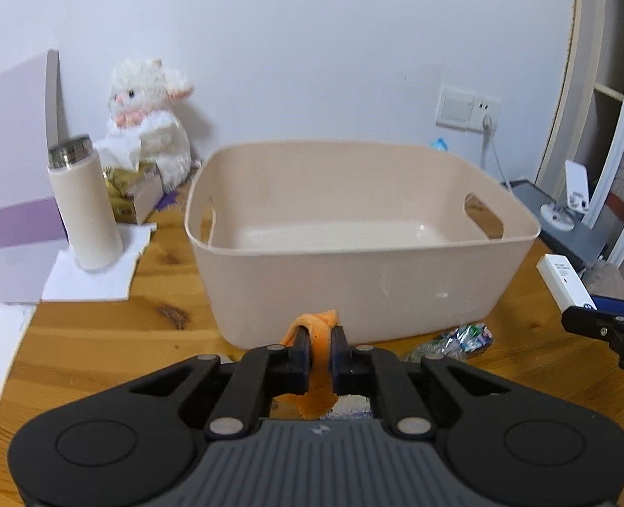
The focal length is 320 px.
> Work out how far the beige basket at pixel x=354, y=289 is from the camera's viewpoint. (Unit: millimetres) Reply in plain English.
It's about 213 mm away.
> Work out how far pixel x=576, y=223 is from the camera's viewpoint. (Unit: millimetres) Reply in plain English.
It's about 583 mm away.
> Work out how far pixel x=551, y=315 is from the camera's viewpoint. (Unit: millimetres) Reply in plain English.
It's about 308 mm away.
